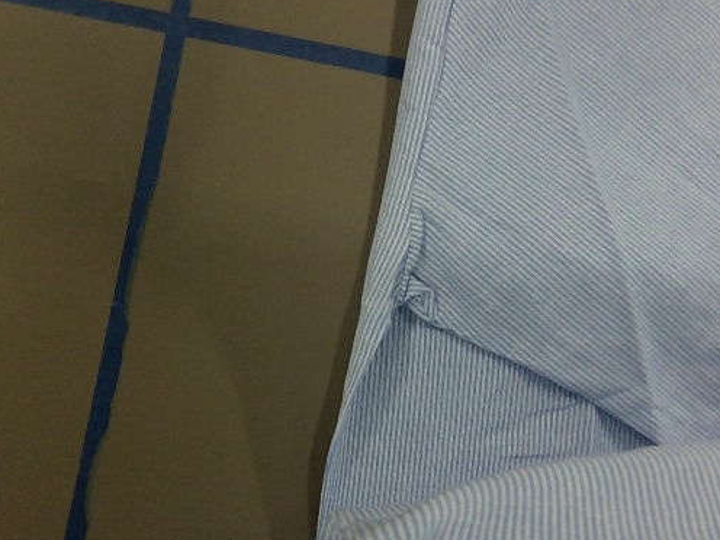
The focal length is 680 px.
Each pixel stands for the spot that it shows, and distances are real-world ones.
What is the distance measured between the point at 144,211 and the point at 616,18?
0.816ft

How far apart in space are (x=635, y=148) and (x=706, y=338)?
98mm

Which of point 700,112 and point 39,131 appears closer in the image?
point 39,131

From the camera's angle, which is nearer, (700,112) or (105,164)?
(105,164)

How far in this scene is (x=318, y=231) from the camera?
0.323 m

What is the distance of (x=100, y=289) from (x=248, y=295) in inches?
2.74

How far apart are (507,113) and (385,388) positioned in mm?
146

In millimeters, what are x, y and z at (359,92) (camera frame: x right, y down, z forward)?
(0, -86, 328)

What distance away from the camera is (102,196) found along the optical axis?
1.028 feet

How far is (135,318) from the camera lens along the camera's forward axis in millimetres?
312

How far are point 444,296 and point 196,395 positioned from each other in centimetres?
12.7

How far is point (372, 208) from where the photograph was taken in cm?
32.6

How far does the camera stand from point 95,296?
31.1 cm

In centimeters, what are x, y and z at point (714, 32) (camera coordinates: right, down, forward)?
(17.5, -11.7, 34.3)

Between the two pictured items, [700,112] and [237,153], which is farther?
[700,112]

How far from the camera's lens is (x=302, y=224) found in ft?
1.057

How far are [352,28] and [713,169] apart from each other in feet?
0.622

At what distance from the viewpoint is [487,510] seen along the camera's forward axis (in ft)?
0.705

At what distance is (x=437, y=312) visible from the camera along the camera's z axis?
0.328 meters

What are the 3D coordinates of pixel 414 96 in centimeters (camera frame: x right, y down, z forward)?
(2.6, -8.3, 32.6)

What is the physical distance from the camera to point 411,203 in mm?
325
